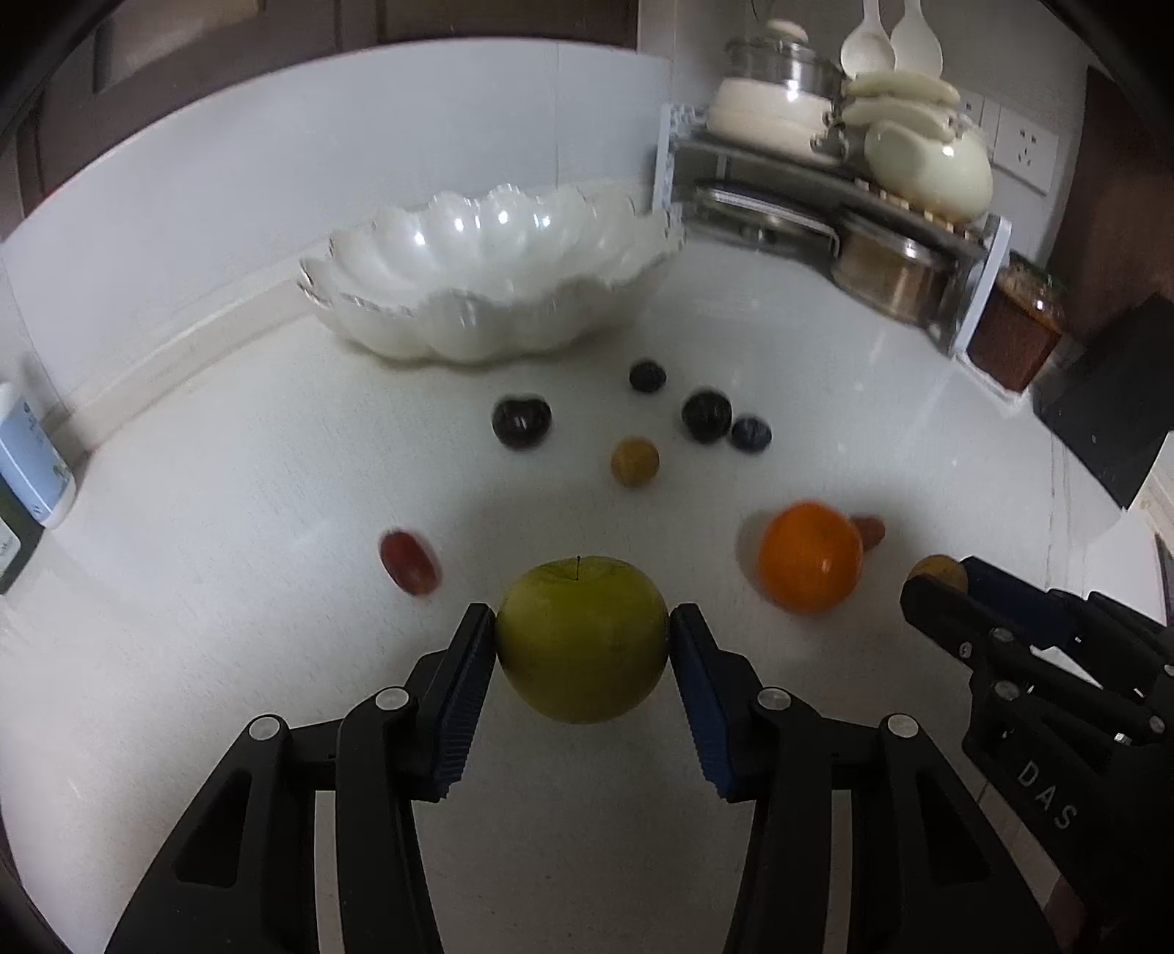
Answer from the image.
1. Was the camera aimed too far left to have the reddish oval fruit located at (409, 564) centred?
no
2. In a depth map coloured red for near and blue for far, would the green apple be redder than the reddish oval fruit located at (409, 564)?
yes
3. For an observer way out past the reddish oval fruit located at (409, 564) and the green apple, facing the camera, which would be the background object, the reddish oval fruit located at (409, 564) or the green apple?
the green apple
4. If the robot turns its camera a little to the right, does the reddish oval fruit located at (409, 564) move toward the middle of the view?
no
